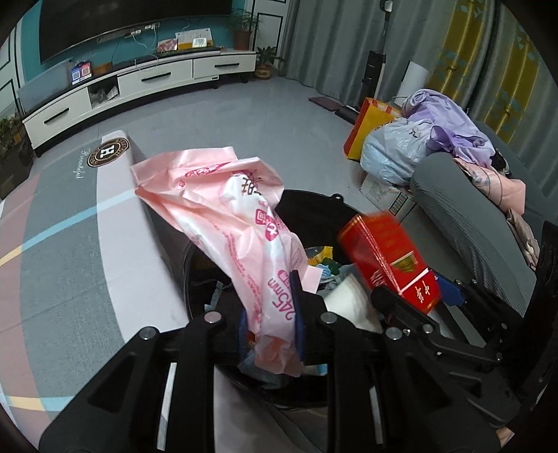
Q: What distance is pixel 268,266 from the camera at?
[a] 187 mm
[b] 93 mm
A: b
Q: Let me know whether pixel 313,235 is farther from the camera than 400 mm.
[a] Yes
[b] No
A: b
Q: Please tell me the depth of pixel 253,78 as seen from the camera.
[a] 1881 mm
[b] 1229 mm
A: a
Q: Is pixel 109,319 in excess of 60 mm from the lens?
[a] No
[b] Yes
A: b
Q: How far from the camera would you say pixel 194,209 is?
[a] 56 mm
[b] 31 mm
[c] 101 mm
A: c
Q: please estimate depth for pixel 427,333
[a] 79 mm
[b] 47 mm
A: a
